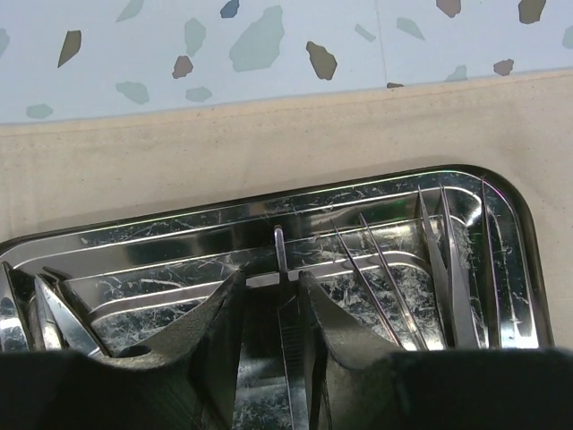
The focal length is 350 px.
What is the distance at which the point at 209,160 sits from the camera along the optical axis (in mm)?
154

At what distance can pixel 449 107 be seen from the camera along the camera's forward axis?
0.16m

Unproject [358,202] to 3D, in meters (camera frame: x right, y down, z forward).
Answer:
(0.029, -0.007, 0.152)

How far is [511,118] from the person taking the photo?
0.16 m

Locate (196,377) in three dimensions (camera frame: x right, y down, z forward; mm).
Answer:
(-18, 30, 66)

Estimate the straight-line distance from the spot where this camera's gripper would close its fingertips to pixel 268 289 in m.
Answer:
0.009

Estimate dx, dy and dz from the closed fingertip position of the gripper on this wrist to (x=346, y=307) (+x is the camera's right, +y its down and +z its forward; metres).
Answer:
(0.032, 0.015, 0.006)

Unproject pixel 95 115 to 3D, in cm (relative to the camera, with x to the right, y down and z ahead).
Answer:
(-8.8, -4.6, 15.5)

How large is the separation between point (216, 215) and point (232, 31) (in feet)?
0.28

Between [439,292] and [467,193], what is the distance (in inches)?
1.77

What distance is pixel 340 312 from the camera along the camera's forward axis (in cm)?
9.7

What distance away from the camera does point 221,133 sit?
0.15 metres

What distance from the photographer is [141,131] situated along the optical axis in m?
0.15

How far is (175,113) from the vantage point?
0.507 ft

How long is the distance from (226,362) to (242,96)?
0.11m

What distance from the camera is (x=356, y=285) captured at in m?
0.15

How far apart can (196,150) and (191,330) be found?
9.2 centimetres

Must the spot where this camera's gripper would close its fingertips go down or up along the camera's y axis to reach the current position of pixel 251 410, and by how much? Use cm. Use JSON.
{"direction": "down", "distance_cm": 6.0}

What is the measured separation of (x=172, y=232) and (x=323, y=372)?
4.13 inches

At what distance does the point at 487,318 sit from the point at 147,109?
6.98 inches

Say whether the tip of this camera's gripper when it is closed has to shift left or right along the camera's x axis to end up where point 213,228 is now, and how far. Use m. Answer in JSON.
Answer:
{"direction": "left", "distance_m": 0.026}

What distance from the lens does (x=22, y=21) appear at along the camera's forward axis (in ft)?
0.51
